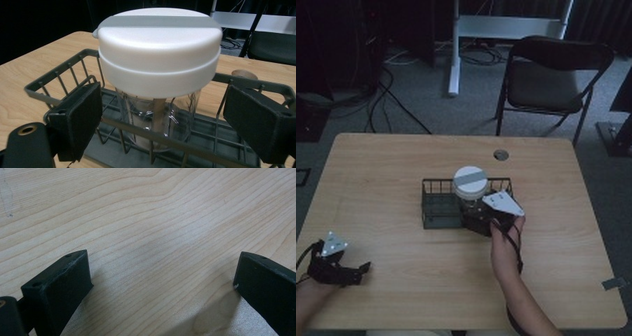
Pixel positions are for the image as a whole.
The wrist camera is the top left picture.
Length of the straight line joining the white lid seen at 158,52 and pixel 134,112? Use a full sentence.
Taking depth into account, the white lid seen at 158,52 and pixel 134,112 are 54 millimetres apart.
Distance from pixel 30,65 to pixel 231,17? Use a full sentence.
distance from pixel 231,17 to pixel 30,65 is roughly 1679 millimetres
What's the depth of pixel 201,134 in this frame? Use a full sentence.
Looking through the camera, pixel 201,134 is about 176 millimetres away.
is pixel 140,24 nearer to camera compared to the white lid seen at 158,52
No
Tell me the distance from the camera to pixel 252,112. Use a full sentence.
The camera depth at pixel 252,112 is 71 millimetres.
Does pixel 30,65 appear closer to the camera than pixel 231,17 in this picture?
Yes
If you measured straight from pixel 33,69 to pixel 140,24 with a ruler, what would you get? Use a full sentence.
A string stretched from pixel 33,69 to pixel 140,24 would measure 375 millimetres.
